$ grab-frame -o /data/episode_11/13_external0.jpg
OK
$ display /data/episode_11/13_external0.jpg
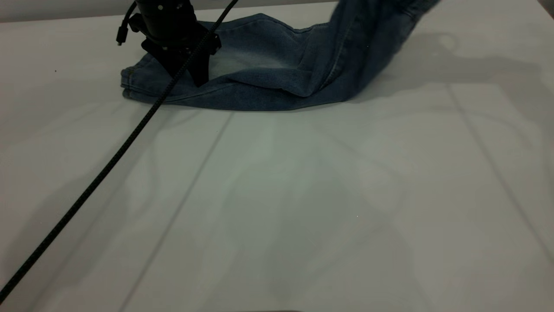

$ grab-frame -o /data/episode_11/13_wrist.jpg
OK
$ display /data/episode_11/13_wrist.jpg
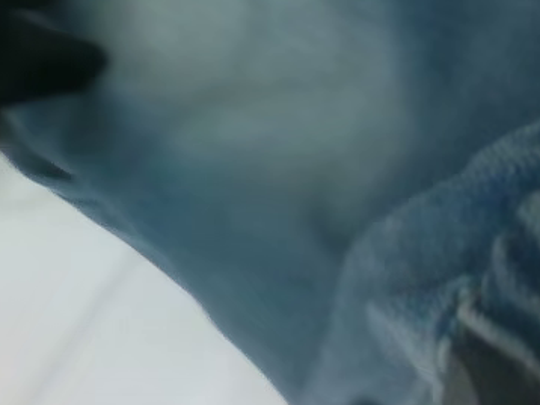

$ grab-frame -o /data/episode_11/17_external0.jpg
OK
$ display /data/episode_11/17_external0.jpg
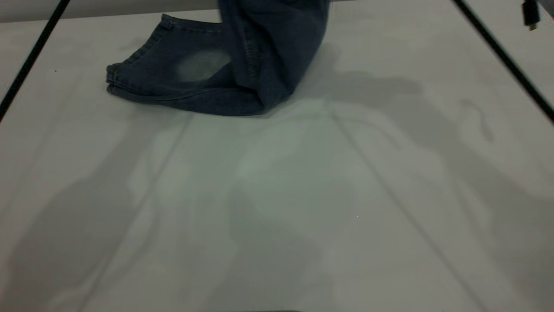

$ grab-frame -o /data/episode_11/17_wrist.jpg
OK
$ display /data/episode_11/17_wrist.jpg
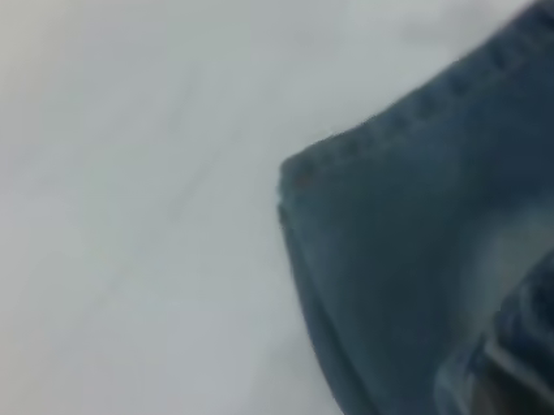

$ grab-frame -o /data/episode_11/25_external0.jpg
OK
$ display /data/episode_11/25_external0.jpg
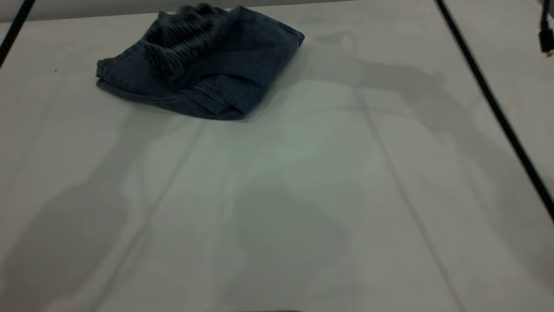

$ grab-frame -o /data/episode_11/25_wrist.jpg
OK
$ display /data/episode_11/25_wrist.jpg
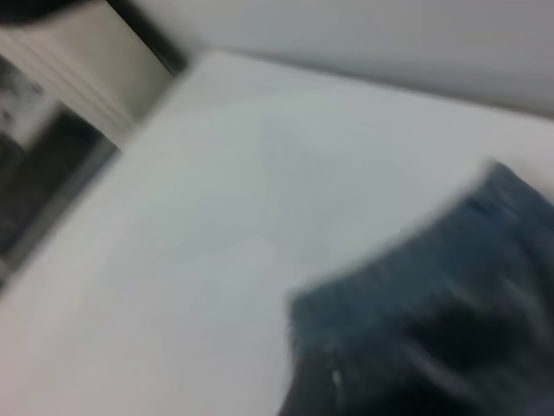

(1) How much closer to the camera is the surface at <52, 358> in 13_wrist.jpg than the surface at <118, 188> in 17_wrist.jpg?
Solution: 86 mm
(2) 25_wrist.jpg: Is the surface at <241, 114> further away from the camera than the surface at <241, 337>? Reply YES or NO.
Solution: YES
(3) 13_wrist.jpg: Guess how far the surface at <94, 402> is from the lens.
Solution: 394 mm
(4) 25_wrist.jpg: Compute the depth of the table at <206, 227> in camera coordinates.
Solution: 592 mm
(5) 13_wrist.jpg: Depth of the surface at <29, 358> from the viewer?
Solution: 415 mm
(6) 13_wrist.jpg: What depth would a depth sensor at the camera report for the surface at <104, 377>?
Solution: 392 mm
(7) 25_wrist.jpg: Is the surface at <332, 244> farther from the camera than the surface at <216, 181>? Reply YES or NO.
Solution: NO
